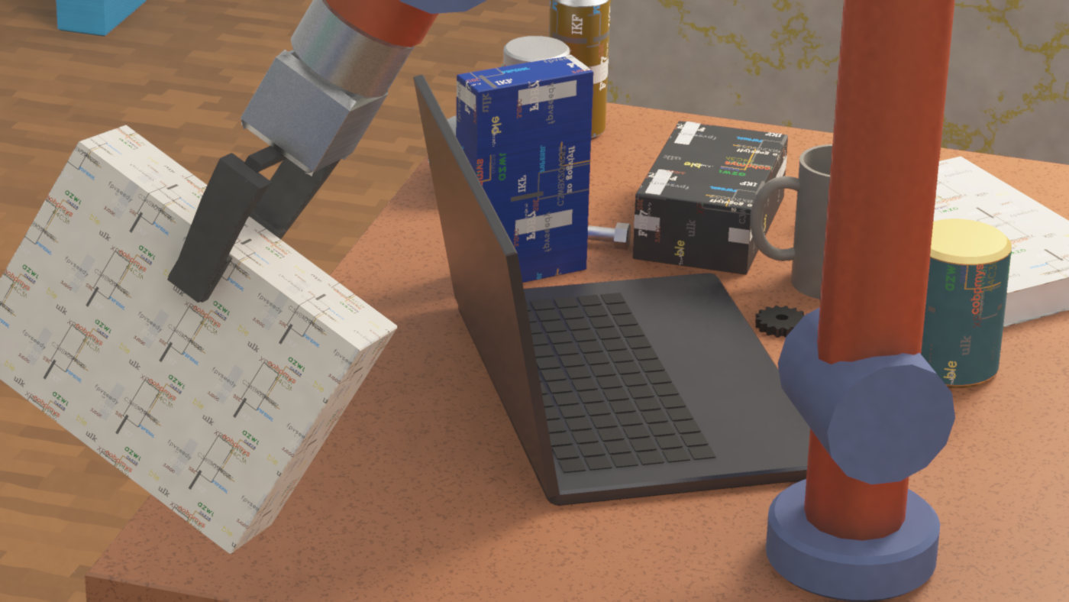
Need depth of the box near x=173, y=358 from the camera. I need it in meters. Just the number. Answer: 1.72
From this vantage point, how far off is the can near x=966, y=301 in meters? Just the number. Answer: 2.13
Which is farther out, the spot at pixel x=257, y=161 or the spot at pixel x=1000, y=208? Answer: spot at pixel x=1000, y=208
